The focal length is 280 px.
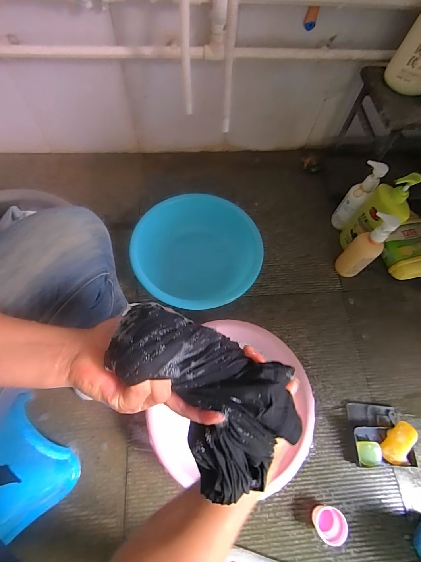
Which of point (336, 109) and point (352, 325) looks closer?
point (352, 325)

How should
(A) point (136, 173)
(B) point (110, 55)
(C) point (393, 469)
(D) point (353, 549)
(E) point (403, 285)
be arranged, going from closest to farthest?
(D) point (353, 549)
(C) point (393, 469)
(B) point (110, 55)
(E) point (403, 285)
(A) point (136, 173)

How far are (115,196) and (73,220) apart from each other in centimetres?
62.5

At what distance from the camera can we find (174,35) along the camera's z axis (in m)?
0.709

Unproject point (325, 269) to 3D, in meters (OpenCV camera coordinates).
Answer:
(0.343, -0.035, 0.844)

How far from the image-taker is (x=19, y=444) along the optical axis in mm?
531

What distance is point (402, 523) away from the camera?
0.598m

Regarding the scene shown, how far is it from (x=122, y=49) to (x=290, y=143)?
0.587m

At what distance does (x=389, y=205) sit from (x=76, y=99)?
3.007ft

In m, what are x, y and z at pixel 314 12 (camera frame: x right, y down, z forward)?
(0.238, -0.614, 0.648)

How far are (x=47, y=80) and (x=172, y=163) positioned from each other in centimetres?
41.0

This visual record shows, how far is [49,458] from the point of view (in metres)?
0.577

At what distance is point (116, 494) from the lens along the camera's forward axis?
23.98 inches

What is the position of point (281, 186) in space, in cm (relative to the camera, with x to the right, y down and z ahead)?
(24.6, -32.5, 97.6)

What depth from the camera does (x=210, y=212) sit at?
79.3 centimetres

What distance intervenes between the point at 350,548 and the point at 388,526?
0.306 ft

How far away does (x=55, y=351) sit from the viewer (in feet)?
0.846

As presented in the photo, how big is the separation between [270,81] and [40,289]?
81.0 centimetres

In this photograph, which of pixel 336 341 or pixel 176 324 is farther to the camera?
pixel 336 341

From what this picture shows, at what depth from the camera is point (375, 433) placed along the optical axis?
2.165 feet

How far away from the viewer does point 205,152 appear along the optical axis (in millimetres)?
1030

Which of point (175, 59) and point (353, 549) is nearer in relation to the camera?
point (353, 549)

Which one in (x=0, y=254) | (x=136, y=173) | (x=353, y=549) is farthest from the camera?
(x=136, y=173)
